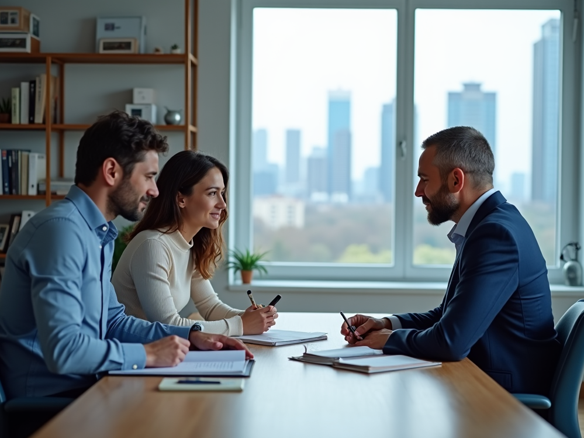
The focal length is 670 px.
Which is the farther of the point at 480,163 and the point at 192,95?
the point at 192,95

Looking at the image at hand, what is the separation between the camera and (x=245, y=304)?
404cm

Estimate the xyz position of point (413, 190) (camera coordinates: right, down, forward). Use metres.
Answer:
(0.78, -0.18, 4.29)

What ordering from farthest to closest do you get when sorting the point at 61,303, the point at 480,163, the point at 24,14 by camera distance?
1. the point at 24,14
2. the point at 480,163
3. the point at 61,303

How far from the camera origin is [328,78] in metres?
4.36

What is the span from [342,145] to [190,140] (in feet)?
3.27

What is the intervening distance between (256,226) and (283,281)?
1.35 ft

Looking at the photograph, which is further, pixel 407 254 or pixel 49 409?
pixel 407 254

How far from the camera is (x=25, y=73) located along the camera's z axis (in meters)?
4.13

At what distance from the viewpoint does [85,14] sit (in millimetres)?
4101

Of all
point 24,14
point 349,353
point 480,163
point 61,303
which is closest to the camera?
point 61,303

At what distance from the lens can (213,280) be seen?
13.4 ft

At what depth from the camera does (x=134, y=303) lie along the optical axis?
230cm

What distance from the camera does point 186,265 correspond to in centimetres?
248

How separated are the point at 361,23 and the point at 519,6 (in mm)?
996

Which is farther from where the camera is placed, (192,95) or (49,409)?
(192,95)

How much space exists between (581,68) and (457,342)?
120 inches

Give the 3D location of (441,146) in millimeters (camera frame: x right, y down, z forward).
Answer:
(496, -240, 2211)

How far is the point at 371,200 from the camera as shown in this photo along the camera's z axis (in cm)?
435

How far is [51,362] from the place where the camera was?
148 centimetres

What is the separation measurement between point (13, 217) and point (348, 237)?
6.87 ft

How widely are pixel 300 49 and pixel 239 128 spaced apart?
0.65m

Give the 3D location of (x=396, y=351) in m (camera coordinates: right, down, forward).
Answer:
(0.30, 0.37, 1.90)
